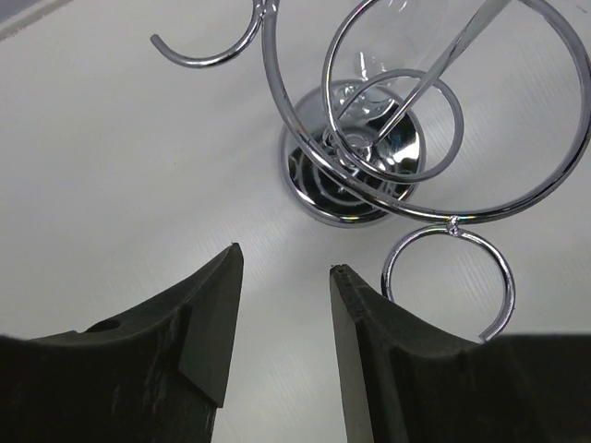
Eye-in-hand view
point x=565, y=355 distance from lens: 0.037 m
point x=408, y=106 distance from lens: 0.352 m
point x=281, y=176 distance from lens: 0.371 m
